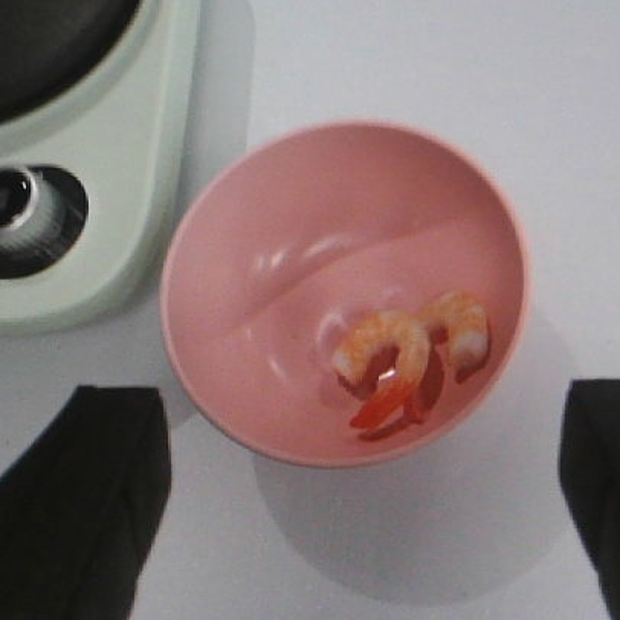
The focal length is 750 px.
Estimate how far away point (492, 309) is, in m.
0.283
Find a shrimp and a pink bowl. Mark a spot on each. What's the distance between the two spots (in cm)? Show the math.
Shrimp: pixel (382, 330), depth ≈ 29.8 cm
Pink bowl: pixel (342, 222), depth ≈ 31.8 cm
Gap in the image plane ≈ 4.6 cm
Depth gap = 31.8 − 29.8 = 2.0 cm
Total distance = √(gap in the image plane² + depth gap²) = √(4.6² + 2.0²) = 5.0 cm
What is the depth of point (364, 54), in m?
0.382
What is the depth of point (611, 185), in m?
0.330
